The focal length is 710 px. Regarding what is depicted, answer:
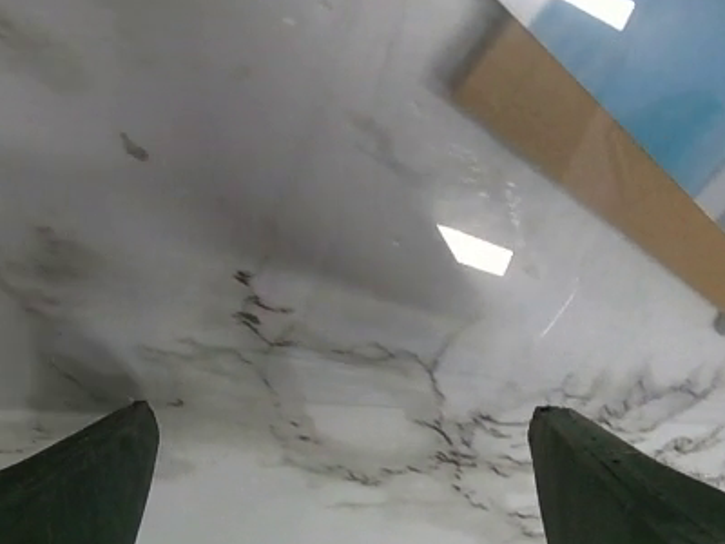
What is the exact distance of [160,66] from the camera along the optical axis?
0.396 ft

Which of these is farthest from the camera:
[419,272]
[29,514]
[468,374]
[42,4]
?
[468,374]

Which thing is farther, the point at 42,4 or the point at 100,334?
the point at 100,334

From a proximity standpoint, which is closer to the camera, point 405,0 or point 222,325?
point 405,0

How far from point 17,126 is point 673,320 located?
0.159m

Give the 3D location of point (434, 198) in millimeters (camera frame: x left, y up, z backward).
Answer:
(-15, 15, -148)

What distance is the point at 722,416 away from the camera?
0.712ft

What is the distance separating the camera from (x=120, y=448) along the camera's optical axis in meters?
0.125

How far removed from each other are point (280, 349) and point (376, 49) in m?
0.066

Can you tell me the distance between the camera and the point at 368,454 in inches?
7.18

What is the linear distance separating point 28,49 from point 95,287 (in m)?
0.044

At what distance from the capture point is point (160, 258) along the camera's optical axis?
0.138 meters

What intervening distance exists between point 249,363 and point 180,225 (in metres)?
0.037

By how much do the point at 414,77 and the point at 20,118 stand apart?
6.7 cm

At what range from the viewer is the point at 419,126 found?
0.138m

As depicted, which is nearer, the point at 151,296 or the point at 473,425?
the point at 151,296

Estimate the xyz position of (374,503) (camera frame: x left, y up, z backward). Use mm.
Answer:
(-3, -65, -193)

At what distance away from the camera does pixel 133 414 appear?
0.136m

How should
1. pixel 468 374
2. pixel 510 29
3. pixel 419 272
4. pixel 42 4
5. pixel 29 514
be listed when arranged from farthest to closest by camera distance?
pixel 468 374 → pixel 419 272 → pixel 510 29 → pixel 42 4 → pixel 29 514

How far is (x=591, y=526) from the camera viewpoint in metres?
0.107

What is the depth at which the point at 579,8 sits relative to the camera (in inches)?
5.16

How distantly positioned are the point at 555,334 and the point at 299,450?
0.071m

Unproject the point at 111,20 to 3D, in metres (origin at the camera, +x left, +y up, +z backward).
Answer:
(0.039, 0.039, -0.115)
